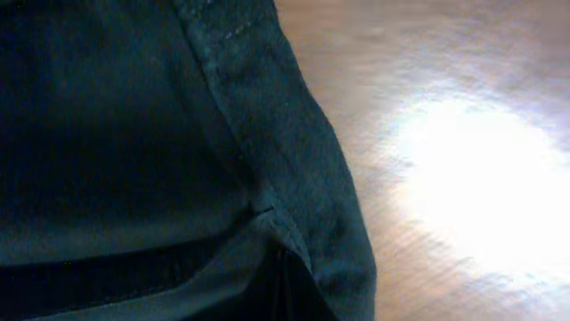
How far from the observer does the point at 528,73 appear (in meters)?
0.078

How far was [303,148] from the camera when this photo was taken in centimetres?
8.4

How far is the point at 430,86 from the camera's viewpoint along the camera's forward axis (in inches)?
3.11

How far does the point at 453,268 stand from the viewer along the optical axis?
10.0 centimetres

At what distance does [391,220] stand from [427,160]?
0.89 inches

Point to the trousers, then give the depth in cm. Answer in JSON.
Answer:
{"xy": [266, 178], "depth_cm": 8.6}

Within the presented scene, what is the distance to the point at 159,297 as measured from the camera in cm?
9.7

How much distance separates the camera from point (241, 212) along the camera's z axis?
9.0cm

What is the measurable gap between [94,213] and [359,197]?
8.1cm

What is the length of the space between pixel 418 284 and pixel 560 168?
0.189 feet

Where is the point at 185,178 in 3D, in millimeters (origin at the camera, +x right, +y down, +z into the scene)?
(-29, 6, 87)

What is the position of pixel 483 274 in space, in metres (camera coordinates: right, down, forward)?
(0.071, 0.040, 0.101)

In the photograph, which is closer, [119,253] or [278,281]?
[278,281]

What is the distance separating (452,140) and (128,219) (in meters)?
0.100

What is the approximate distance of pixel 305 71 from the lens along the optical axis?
77 millimetres

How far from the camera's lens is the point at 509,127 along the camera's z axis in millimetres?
83
